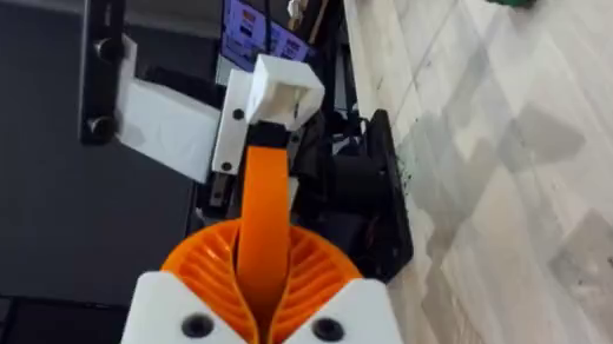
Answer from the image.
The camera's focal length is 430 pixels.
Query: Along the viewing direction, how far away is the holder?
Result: 0.253 meters
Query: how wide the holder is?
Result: 0.045 meters
